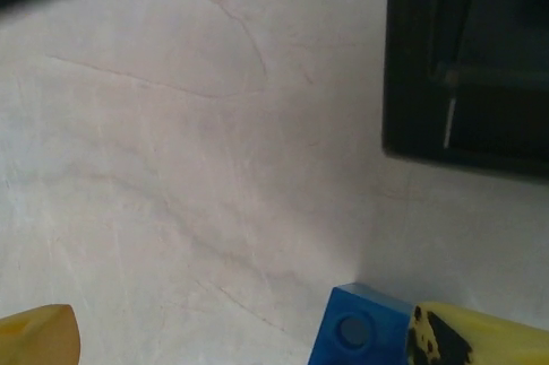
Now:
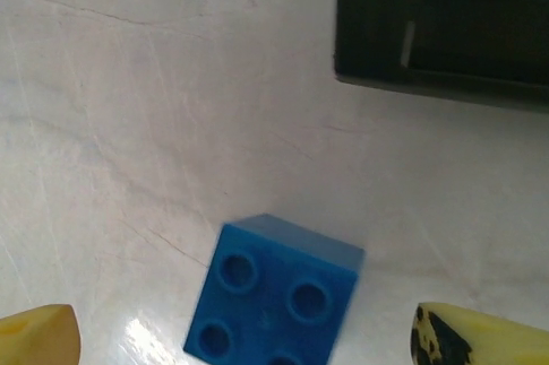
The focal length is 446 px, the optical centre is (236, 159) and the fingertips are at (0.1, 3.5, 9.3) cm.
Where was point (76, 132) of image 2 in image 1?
[148, 191]
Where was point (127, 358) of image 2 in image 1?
out of view
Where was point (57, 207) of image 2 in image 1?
[128, 257]
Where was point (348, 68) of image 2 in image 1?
[391, 149]
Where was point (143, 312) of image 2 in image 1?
[202, 360]
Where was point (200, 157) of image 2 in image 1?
[260, 217]
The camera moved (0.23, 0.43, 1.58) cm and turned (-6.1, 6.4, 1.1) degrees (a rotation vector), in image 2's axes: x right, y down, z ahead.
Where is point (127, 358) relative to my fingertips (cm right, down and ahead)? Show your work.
Match in image 1: out of view, so can't triangulate
Depth ≈ 14.9 cm
Right of the camera = (x − centre x) × depth ÷ focal length = (127 − 236) × 14.9 ÷ 446 = -3.6 cm
Down from the camera = (y − centre y) × depth ÷ focal length = (358 − 159) × 14.9 ÷ 446 = 6.6 cm
Offset = (right, down, depth) − fingertips = (-3.6, 6.6, 14.9) − (0.1, 3.5, 9.3) = (-3.7, 3.1, 5.6) cm
Is that point where the fingertips would close? no
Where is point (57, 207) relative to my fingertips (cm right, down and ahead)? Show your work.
Match in image 1: (128, 257)
Lens distortion: small
Without the rotation = (128, 257) rotated by (6.1, -6.4, -1.1) degrees = (78, 213)
Shift in x = 78 − 57 = 21 px
Pixels from centre = 78 − 236 = -158 px
Depth = (focal length × move right − pixels from centre × move ahead) ÷ shift = (446 × 0.23 − (-158) × 1.58) ÷ 21 = (102.58 − (-249.64)) ÷ 21 = 352.22 ÷ 21 = 16.8 cm
Right of the camera = (x − centre x) × depth ÷ focal length = (57 − 236) × 16.8 ÷ 446 = -6.7 cm
Down from the camera = (y − centre y) × depth ÷ focal length = (207 − 159) × 16.8 ÷ 446 = 1.8 cm
Offset = (right, down, depth) − fingertips = (-6.7, 1.8, 16.8) − (0.1, 3.5, 9.3) = (-6.8, -1.7, 7.5) cm
Is that point where the fingertips would close? no
